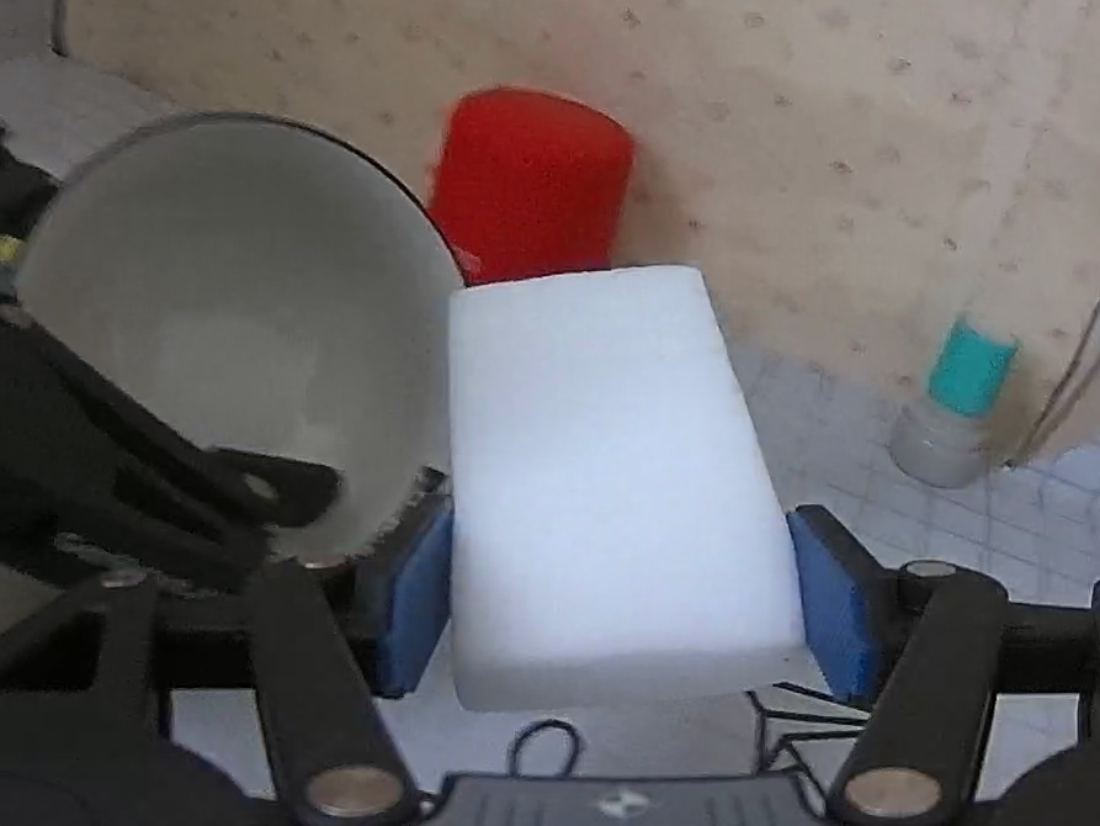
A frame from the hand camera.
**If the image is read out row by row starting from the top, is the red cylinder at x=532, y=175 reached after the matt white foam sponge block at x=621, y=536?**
no

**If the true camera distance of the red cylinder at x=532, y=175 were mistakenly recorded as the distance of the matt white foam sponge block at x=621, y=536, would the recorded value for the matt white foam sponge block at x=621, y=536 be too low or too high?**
too high

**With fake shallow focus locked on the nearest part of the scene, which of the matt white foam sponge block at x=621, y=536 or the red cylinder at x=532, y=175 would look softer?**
the red cylinder

